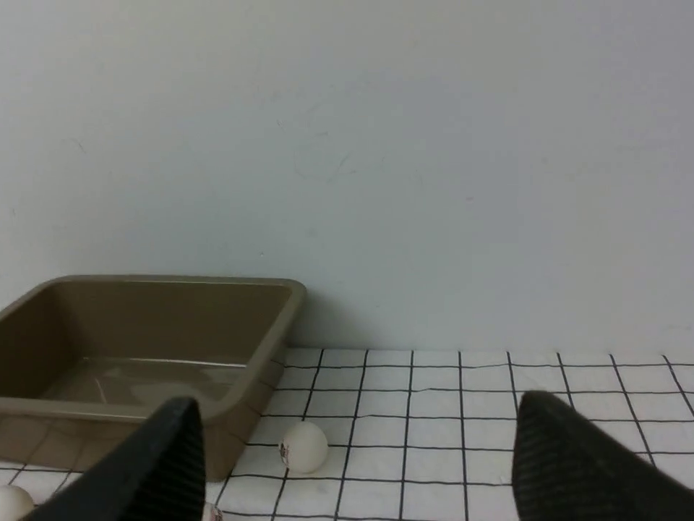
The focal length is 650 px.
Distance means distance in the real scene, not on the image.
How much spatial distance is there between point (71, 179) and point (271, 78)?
243mm

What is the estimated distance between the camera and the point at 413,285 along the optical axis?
25.80 inches

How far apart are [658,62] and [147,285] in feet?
1.690

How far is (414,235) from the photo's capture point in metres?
0.634

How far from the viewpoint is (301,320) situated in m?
0.696

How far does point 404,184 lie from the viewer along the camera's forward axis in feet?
2.016

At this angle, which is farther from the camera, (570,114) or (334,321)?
(334,321)

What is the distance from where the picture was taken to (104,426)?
1.663ft

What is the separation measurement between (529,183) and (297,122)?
8.58 inches

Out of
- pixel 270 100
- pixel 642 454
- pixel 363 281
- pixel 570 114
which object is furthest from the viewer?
pixel 363 281

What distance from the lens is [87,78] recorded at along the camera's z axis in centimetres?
62.6

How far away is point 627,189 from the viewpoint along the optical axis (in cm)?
58.0

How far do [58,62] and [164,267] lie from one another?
22.3 centimetres

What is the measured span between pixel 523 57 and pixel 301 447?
1.202 ft

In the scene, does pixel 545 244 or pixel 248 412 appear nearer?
pixel 248 412

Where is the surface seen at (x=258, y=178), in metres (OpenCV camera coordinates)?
(-0.086, -0.080, 0.638)

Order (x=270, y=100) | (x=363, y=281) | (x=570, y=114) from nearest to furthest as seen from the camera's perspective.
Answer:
(x=570, y=114)
(x=270, y=100)
(x=363, y=281)

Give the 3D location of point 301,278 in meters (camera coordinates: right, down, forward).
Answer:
(-0.047, 0.019, 0.676)

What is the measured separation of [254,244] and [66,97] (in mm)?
230

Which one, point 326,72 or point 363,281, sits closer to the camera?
point 326,72

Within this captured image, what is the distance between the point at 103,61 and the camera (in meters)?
0.616

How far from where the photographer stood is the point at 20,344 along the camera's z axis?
655 millimetres

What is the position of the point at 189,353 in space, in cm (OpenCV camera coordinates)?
(-16.9, 9.9, 69.7)
